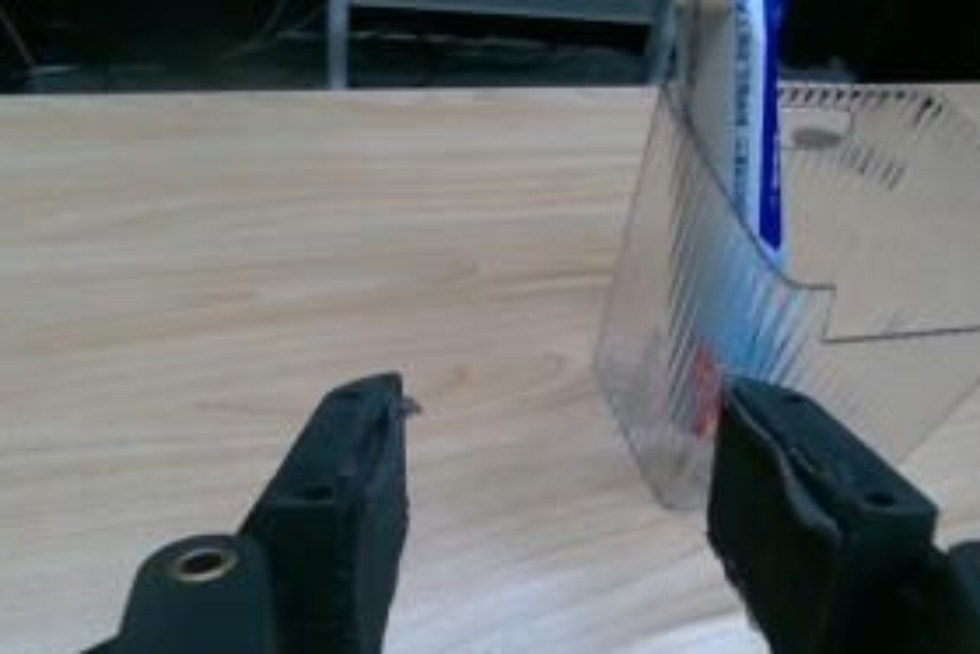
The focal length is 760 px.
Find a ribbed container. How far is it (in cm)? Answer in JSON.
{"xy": [936, 260], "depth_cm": 26.4}
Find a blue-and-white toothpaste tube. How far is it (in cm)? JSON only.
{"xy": [726, 113], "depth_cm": 20.6}
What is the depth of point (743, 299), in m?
0.201
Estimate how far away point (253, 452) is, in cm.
25.9
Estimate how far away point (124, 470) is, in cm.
24.6
